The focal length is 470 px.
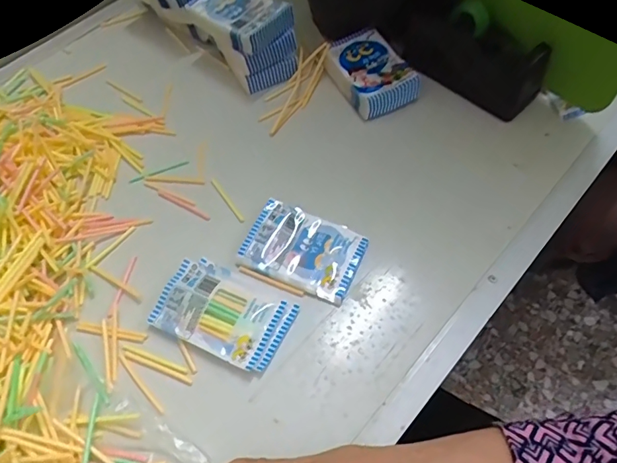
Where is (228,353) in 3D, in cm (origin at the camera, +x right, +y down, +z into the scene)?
(-6.5, 10.0, 38.6)

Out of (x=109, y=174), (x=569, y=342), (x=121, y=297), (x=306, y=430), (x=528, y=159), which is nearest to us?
(x=306, y=430)

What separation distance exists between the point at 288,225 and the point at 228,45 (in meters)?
0.23

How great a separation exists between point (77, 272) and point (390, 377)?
0.29 metres

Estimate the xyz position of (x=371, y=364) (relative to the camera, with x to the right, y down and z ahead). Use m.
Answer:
(0.051, 0.108, 0.385)

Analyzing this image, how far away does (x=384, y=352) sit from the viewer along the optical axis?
0.39m

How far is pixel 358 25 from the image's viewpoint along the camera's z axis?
0.55 metres

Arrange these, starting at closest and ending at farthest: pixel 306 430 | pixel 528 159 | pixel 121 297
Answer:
pixel 306 430
pixel 121 297
pixel 528 159

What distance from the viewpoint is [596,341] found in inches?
40.54

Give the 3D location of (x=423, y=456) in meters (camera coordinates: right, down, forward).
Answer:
(0.078, 0.152, 0.320)

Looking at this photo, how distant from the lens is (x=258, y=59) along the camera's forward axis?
0.52 m

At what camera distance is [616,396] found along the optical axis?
0.97 metres

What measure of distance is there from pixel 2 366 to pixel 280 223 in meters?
0.25

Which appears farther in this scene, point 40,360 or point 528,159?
point 528,159

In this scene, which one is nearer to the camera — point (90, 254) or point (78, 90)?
point (90, 254)

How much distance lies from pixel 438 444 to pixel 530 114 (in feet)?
1.16

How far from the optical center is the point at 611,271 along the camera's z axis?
102.6 centimetres

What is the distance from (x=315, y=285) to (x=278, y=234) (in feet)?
0.20

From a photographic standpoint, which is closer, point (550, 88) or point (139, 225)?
point (139, 225)

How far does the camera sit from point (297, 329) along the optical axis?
40.3cm

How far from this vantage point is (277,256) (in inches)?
16.99

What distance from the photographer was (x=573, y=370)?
1.00 metres

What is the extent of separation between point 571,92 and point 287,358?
1.282 ft
